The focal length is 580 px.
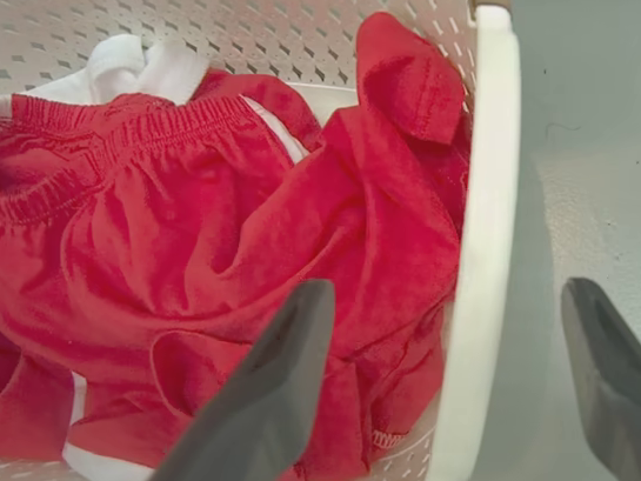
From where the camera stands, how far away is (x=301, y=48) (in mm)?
267

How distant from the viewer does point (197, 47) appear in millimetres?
293

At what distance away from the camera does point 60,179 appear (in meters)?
0.28

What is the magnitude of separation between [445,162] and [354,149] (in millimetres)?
37

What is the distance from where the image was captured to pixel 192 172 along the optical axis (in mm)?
252

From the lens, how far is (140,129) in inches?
10.03

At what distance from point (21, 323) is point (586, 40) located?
0.967 ft

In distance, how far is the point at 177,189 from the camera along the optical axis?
0.25m

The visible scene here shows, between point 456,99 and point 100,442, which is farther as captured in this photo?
point 100,442

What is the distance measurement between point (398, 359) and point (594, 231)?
4.33 inches

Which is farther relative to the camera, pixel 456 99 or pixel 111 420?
pixel 111 420

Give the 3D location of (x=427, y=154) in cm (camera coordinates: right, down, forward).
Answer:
(4.2, -3.4, 23.1)

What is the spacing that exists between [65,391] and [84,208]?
0.273 feet

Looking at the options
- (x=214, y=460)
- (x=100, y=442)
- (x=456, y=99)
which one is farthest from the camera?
(x=100, y=442)

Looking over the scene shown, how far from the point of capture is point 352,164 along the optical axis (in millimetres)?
249

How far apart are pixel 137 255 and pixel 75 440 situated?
0.260ft

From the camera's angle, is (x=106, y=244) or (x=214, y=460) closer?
(x=214, y=460)

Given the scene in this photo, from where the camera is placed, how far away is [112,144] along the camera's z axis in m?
0.26

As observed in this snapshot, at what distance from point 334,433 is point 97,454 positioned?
9.5 cm

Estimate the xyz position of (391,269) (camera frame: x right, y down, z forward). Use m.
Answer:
(0.027, 0.012, 0.232)

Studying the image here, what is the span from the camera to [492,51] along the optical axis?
124mm

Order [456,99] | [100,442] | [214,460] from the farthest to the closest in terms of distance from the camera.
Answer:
[100,442] → [456,99] → [214,460]

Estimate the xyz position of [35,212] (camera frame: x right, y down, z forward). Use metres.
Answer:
(-0.115, -0.011, 0.277)
